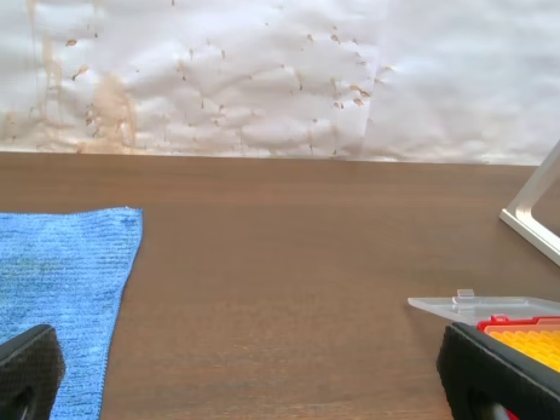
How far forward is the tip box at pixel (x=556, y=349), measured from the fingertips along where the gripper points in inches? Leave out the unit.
5.7
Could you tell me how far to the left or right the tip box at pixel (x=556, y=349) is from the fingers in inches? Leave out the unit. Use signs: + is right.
8.5
